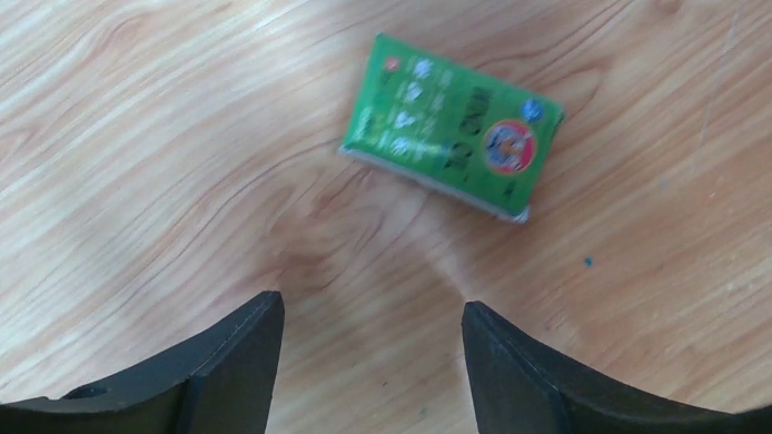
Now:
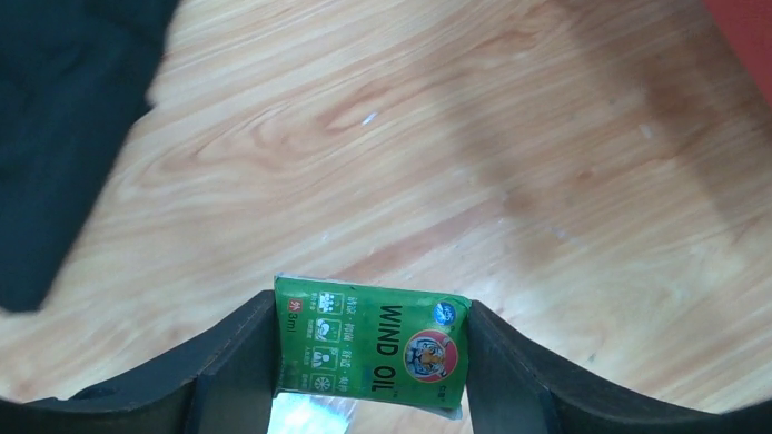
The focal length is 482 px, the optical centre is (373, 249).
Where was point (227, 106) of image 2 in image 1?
out of view
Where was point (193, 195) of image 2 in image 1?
out of view
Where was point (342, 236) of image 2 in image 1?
out of view
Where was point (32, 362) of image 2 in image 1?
out of view
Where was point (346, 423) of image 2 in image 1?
out of view
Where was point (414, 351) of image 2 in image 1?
moved
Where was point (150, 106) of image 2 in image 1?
out of view
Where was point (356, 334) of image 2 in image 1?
moved
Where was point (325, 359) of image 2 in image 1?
moved
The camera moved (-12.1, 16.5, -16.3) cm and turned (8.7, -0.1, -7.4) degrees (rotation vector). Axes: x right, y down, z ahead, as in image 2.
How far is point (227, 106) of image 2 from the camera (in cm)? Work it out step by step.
In image 1: out of view, so can't triangulate
Estimated depth ≈ 30.2 cm
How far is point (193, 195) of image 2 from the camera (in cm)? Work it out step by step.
In image 1: out of view, so can't triangulate
Estimated depth ≈ 29.7 cm
